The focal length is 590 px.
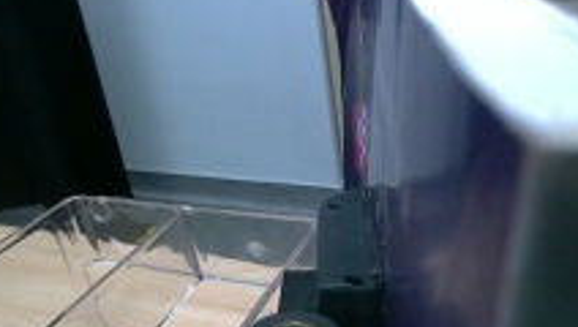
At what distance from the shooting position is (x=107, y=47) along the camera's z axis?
183.1 cm

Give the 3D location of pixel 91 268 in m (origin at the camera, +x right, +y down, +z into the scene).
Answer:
(-0.112, 0.060, 0.345)

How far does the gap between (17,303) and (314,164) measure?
4.660ft

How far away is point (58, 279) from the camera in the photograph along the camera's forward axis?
337mm

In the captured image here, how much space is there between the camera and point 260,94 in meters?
1.687

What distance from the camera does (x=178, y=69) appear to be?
5.783 ft

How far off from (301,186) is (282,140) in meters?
0.154

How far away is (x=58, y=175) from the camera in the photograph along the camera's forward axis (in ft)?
5.653

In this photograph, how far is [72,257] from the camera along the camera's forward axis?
0.342 metres

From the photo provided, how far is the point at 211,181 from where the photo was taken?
6.275 feet

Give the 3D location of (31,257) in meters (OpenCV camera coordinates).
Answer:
(-0.136, 0.050, 0.324)

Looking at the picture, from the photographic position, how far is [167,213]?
321 millimetres

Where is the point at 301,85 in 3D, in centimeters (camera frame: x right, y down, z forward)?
(3.7, -20.7, 161.7)

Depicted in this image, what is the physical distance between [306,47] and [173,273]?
50.41 inches

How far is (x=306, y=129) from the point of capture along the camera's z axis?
167.5 cm
